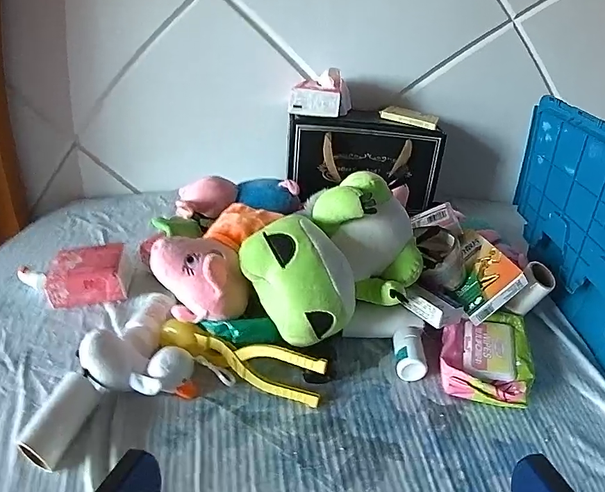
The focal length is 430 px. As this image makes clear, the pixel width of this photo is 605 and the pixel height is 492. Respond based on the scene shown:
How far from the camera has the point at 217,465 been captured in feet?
1.150

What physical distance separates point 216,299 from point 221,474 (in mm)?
179

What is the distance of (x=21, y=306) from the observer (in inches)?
21.18

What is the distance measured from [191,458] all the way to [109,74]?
734mm

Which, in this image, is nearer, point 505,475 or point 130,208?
point 505,475

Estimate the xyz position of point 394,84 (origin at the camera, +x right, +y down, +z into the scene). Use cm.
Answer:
(18.1, -34.0, 82.5)

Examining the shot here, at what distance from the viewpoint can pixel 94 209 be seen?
0.814 m

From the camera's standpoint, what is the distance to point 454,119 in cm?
86.9

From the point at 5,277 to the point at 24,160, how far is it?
0.338 metres

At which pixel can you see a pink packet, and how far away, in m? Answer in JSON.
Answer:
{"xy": [87, 276], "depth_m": 0.518}

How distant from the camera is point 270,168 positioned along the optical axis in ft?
2.941

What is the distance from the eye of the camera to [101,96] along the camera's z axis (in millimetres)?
769

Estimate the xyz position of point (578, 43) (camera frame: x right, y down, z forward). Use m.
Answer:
(0.621, -0.519, 0.771)

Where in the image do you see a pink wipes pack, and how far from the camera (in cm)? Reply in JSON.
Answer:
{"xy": [487, 359], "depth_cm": 44.8}

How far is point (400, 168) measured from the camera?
775 mm

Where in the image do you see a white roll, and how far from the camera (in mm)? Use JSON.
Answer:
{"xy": [56, 425], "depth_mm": 336}

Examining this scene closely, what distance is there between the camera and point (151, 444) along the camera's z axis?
364 mm

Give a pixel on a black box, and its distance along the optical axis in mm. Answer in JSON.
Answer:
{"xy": [365, 161], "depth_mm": 764}

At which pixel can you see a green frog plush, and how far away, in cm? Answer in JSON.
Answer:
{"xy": [313, 272], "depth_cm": 41.7}

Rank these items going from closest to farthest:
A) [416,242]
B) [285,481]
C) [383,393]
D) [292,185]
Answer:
[285,481] → [383,393] → [416,242] → [292,185]

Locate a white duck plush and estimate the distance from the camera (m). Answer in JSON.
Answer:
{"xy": [139, 359], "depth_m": 0.412}

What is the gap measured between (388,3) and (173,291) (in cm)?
67.7

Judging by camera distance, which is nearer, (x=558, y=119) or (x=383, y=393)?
(x=383, y=393)
